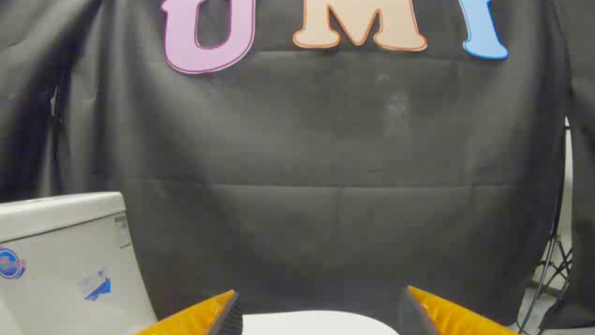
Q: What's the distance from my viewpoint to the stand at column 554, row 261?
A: Its depth is about 75.8 centimeters.
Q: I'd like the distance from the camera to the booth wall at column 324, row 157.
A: About 72.9 centimeters.
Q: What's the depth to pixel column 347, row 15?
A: Roughly 72.0 centimeters.
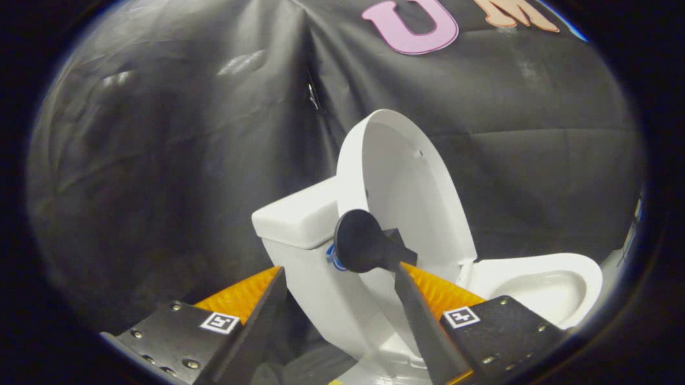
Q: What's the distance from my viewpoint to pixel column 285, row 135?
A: Its depth is about 53.6 centimeters.
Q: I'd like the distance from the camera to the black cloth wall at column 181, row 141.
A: About 40.0 centimeters.
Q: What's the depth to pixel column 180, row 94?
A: Roughly 38.7 centimeters.
